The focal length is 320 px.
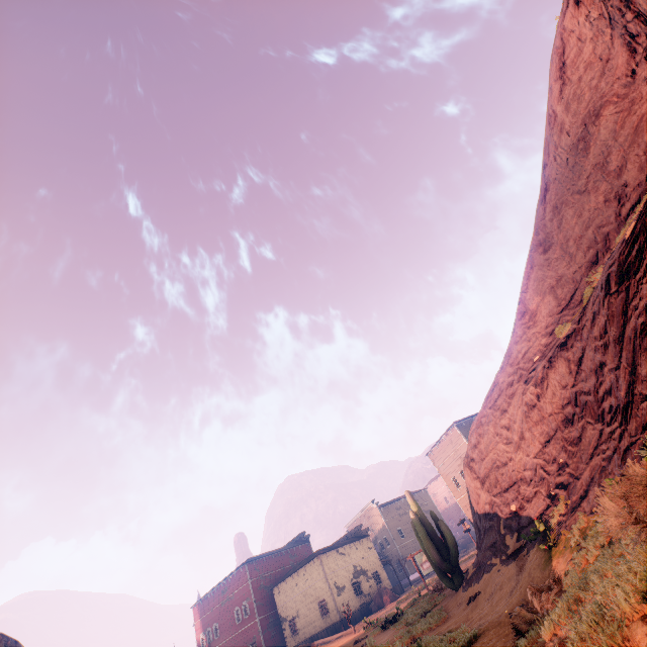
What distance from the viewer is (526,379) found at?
12.9m

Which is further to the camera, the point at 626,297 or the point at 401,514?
the point at 401,514

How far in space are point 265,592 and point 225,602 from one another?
6.91m

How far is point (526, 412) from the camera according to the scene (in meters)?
12.1

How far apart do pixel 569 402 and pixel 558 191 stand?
8.22m

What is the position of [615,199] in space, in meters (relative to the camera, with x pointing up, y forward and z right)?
(3.79, 9.90, 8.92)

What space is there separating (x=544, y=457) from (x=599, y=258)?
683cm

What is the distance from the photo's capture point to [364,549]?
1695 inches

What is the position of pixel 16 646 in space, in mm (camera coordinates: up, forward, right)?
(-19969, 20000, -18969)

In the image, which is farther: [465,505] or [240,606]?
[240,606]

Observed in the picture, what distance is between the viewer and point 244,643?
40.6 metres

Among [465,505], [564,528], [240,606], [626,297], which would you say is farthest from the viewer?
[240,606]

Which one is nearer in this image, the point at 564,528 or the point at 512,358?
the point at 564,528

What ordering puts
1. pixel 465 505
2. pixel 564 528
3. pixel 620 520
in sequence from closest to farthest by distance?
pixel 620 520 → pixel 564 528 → pixel 465 505

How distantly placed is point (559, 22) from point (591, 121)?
13.4 feet

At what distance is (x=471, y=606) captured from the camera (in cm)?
973

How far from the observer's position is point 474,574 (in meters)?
11.5

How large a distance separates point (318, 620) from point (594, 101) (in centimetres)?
4888

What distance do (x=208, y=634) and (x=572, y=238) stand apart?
63.4m

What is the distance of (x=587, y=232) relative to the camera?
1129 cm

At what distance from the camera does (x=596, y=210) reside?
10766mm

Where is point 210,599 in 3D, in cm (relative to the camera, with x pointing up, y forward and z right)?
(-4028, 4712, -1642)

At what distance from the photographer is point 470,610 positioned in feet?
31.0
